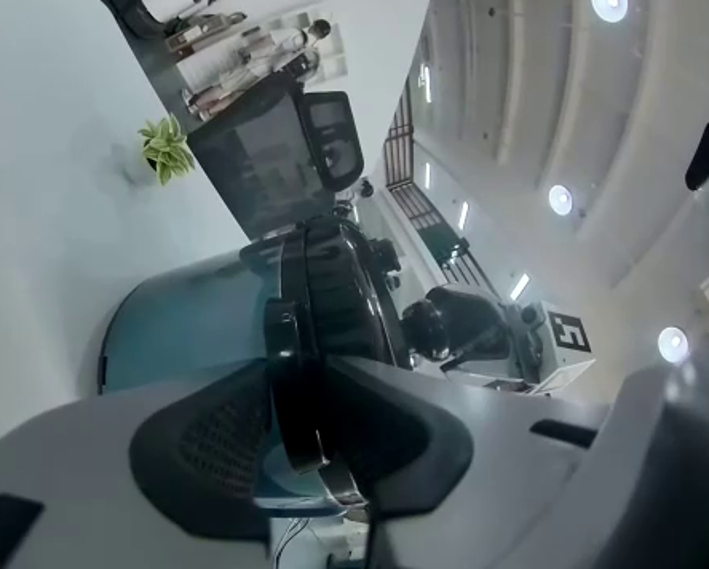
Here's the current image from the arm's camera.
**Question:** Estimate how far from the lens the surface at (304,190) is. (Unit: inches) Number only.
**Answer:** 31

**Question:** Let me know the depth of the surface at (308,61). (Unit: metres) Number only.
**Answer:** 2.23

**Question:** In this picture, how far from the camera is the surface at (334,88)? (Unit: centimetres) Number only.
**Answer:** 269

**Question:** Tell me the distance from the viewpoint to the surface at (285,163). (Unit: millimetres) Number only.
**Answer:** 692

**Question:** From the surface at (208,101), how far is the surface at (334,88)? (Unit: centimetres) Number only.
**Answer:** 177

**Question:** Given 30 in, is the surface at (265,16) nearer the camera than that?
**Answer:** No

